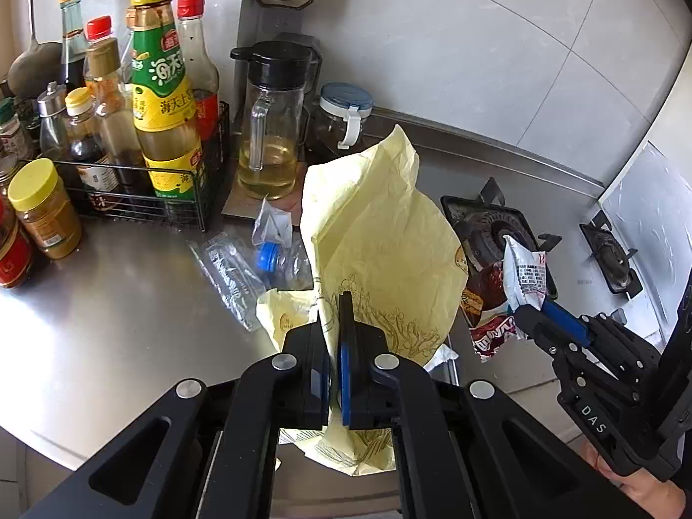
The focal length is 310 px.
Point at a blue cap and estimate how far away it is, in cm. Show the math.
Position in the image: (268, 253)
Edges: (264, 271), (270, 242)
Span in the image = √((270 - 264)² + (271 - 242)²) = 30 px
Actual span ≈ 3.1 cm
Depth = focal length × actual span / span in the image = 310 × 3.1 / 30 = 32.0 cm
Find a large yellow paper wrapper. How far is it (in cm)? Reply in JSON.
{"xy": [375, 239], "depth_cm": 13.0}
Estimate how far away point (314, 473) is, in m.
0.203
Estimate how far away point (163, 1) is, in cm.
16.5
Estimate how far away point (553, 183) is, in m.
0.664
